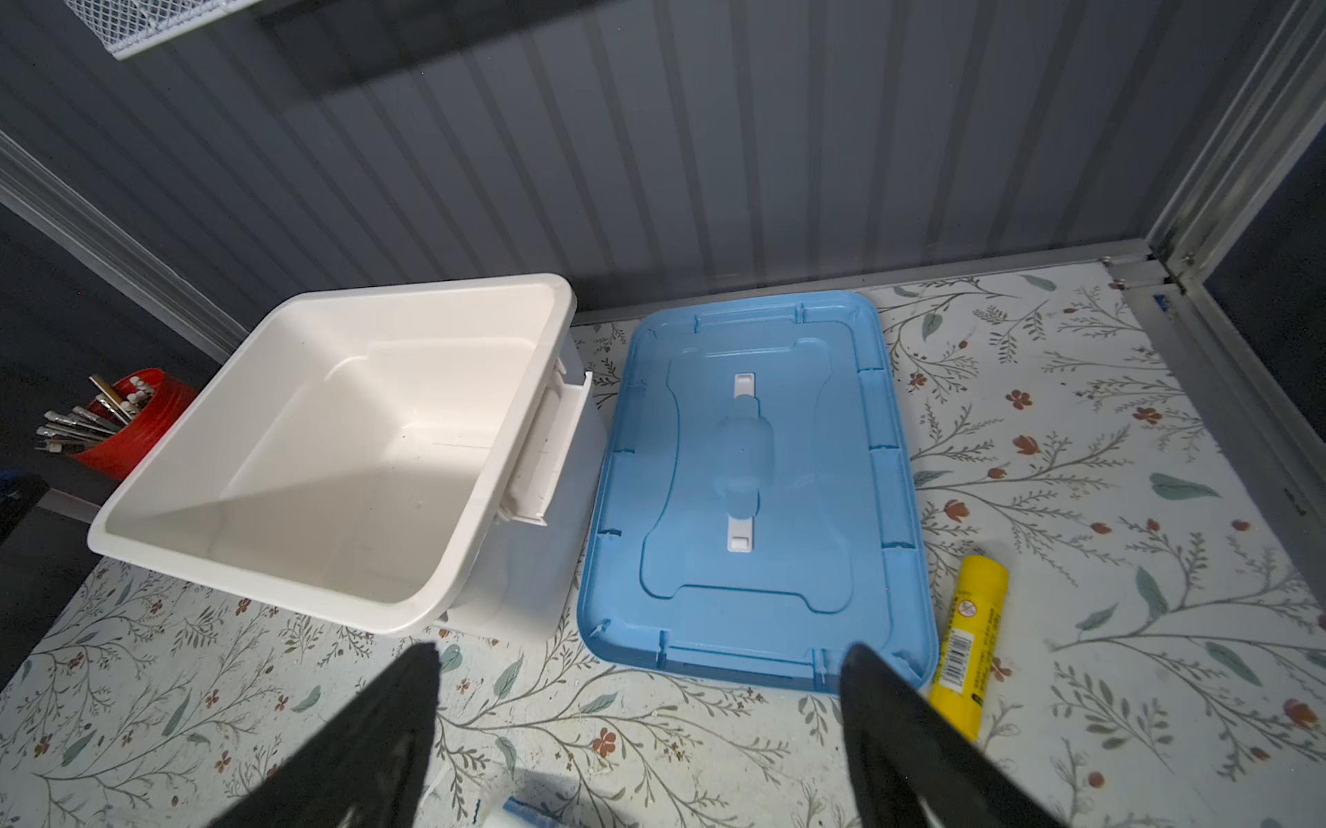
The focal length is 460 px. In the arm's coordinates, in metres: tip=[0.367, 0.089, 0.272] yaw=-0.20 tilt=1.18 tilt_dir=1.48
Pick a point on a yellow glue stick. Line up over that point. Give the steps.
Yellow glue stick: pixel (983, 579)
Where the gripper would land: (747, 769)
Offset right in the image ≈ 0.160 m
Offset up in the image ≈ 0.081 m
Image right, in the arm's axes = (cos(yaw), sin(yaw)) = (cos(-0.20), sin(-0.20)) = (0.980, -0.199)
Image up, in the arm's axes = (-sin(yaw), cos(yaw)) = (0.199, 0.980)
Move = offset right × image right + offset up × image up = 0.160 × (0.980, -0.199) + 0.081 × (0.199, 0.980) = (0.173, 0.048) m
Target = tip + move = (0.367, 0.089) + (0.173, 0.048) = (0.540, 0.137) m
Length of the move = √(0.173² + 0.048²) = 0.180 m
Already lined up (within 0.02 m)? 0.180 ≥ 0.02, so no
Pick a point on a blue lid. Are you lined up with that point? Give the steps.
Blue lid: pixel (757, 553)
Where the gripper would land: (747, 769)
Offset right in the image ≈ 0.028 m
Offset up in the image ≈ 0.123 m
Image right, in the arm's axes = (cos(yaw), sin(yaw)) = (cos(-0.20), sin(-0.20)) = (0.980, -0.199)
Image up, in the arm's axes = (-sin(yaw), cos(yaw)) = (0.199, 0.980)
Move = offset right × image right + offset up × image up = 0.028 × (0.980, -0.199) + 0.123 × (0.199, 0.980) = (0.052, 0.115) m
Target = tip + move = (0.367, 0.089) + (0.052, 0.115) = (0.419, 0.204) m
Length of the move = √(0.052² + 0.115²) = 0.126 m
Lined up (within 0.02 m)? 0.126 ≥ 0.02, so no
